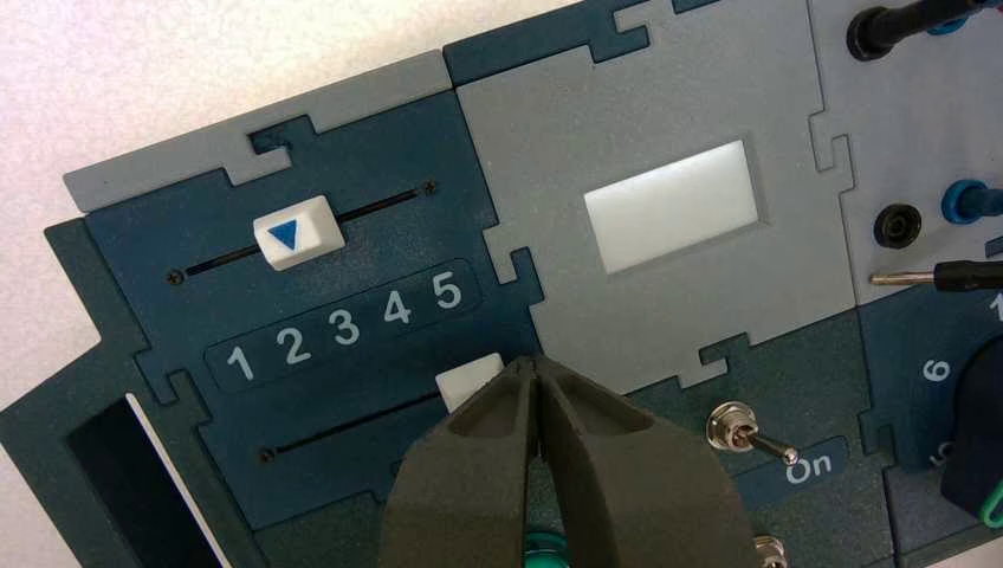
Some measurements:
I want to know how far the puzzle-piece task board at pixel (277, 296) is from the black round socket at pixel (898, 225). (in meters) 0.183
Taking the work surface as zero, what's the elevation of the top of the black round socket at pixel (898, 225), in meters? 0.091
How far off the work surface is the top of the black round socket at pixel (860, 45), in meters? 0.091
